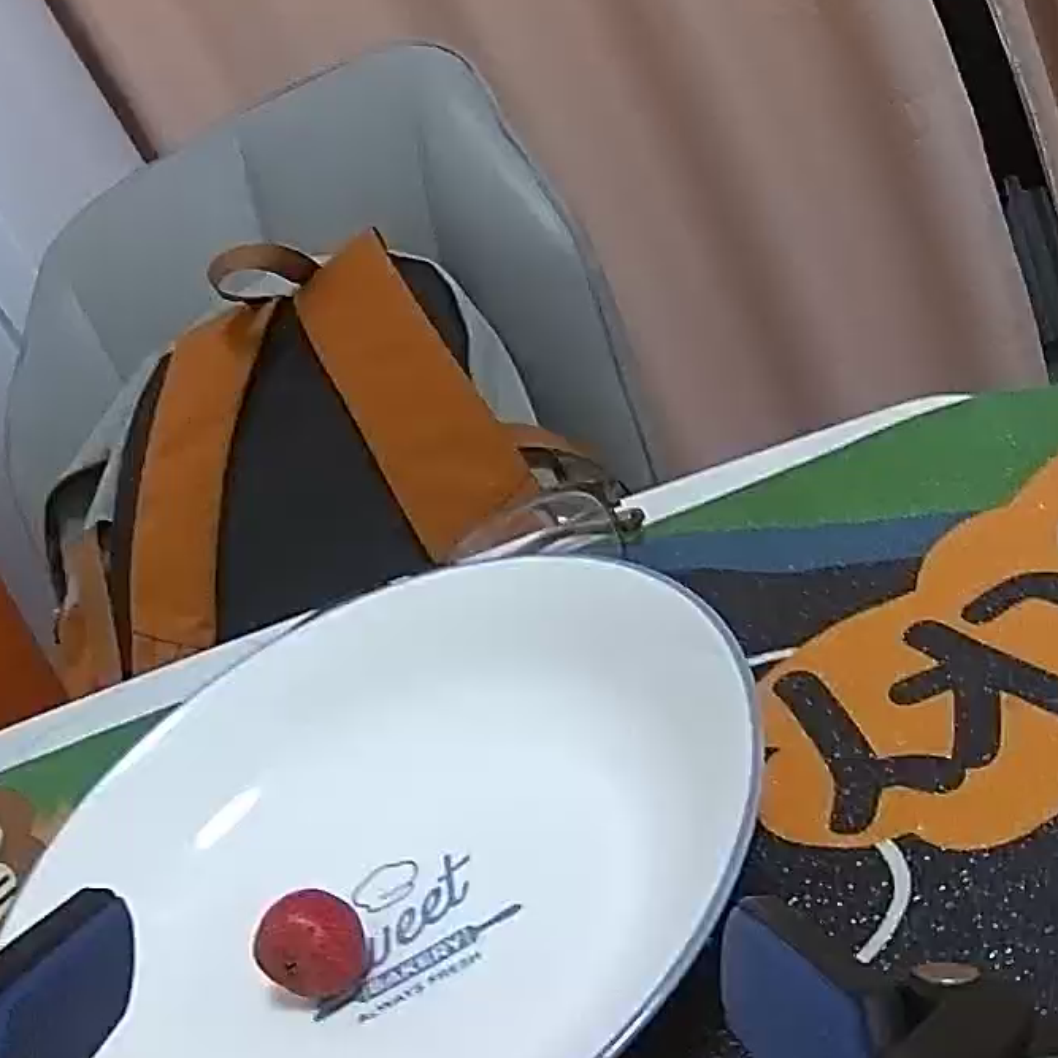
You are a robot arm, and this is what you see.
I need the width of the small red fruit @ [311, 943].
About 28 mm across.
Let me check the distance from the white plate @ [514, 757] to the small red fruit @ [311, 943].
The distance is about 75 mm.
